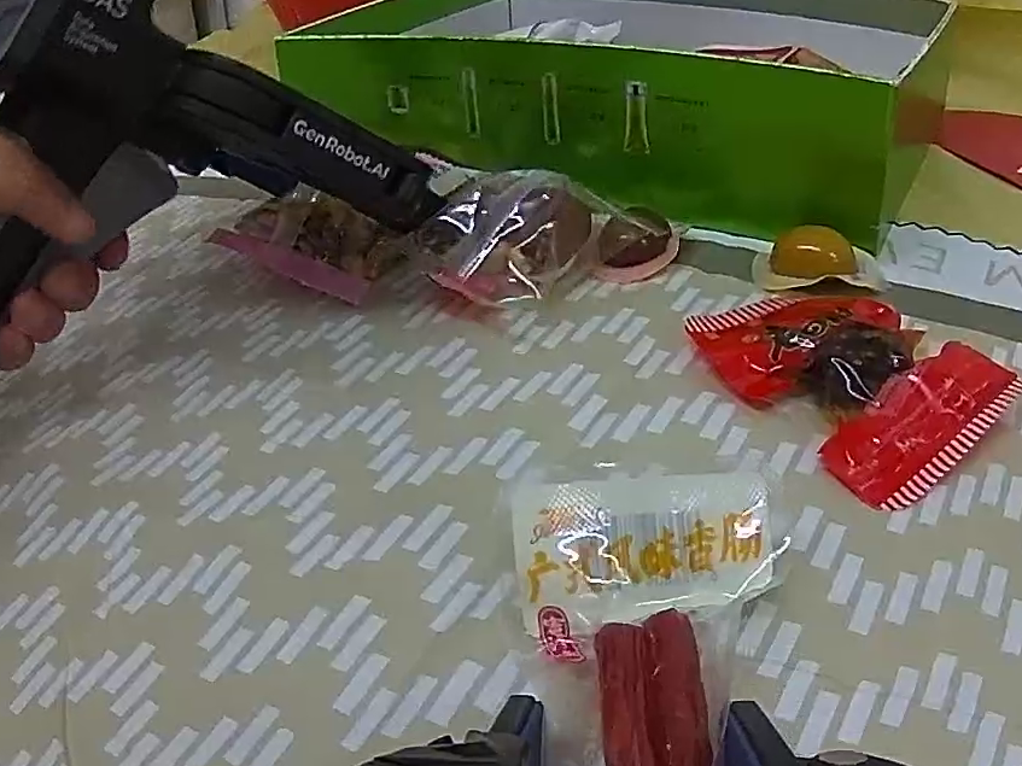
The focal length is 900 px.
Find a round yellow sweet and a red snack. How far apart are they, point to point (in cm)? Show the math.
Round yellow sweet: at (809, 251), depth ≈ 29.4 cm
Red snack: at (929, 415), depth ≈ 23.5 cm
Difference in the image plane ≈ 6.5 cm
Depth difference = 29.4 - 23.5 = 5.9 cm
Straight-line distance = sqrt(difference in the image plane^2 + depth difference^2) = sqrt(6.5^2 + 5.9^2) = 8.8 cm
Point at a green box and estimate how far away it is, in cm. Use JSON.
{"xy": [754, 147], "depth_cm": 30.3}
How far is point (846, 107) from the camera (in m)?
0.278
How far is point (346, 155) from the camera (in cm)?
24.0
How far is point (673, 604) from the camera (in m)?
0.188
